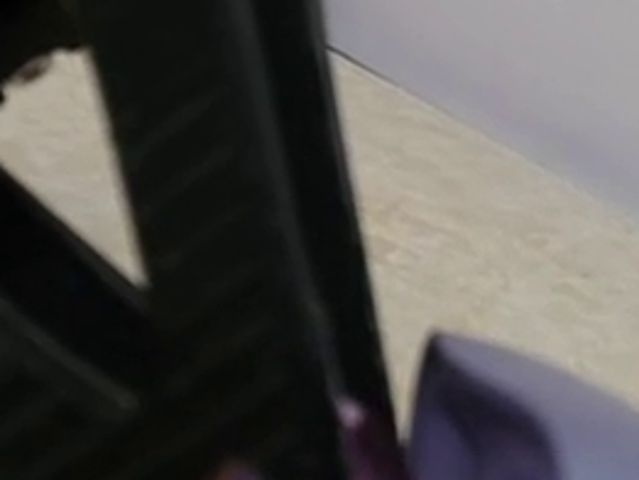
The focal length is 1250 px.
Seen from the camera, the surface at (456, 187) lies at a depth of 27 inches.
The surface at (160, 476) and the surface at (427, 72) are 32 inches apart.
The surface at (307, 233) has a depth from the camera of 5 inches.
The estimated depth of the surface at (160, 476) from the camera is 3 inches.
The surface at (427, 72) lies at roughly 35 inches from the camera.
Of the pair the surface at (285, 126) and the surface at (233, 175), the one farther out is the surface at (285, 126).
